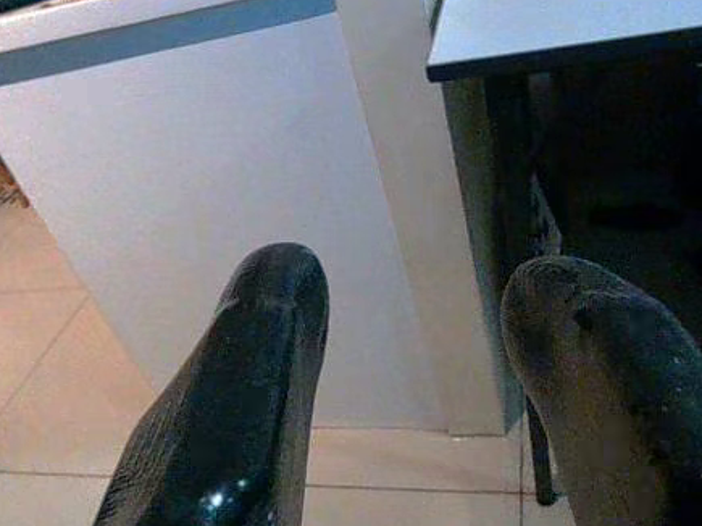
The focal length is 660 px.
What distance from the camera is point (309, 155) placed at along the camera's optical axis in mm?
797

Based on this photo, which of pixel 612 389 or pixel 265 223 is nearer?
pixel 612 389

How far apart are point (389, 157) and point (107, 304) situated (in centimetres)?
58.4

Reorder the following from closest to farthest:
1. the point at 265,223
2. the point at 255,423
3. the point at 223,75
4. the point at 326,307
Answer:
the point at 255,423, the point at 326,307, the point at 223,75, the point at 265,223

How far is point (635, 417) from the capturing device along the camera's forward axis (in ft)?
0.211

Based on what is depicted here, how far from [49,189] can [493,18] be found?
68.3 centimetres

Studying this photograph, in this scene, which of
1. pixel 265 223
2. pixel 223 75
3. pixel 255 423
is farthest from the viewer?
pixel 265 223

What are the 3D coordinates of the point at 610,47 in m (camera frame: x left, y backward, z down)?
(-0.192, -0.470, -0.159)

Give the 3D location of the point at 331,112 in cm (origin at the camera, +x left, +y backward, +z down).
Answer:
(2.2, -74.6, -17.4)

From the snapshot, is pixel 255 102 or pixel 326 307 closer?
pixel 326 307

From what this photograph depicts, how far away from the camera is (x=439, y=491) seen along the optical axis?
1.000 meters

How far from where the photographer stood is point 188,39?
731mm

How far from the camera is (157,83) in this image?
780 millimetres

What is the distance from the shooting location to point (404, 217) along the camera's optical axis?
2.675 ft

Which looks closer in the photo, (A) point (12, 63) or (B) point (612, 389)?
(B) point (612, 389)

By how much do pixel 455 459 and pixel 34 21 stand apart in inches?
32.95

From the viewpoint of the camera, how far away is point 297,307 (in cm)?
8.2

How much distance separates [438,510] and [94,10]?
807 mm

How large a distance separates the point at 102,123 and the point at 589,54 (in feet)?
2.022

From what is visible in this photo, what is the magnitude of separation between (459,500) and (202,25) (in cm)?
74.1

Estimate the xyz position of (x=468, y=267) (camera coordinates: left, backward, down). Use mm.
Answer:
(-152, -844, 5)

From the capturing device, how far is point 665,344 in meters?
0.069

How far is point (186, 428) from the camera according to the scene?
0.203 feet
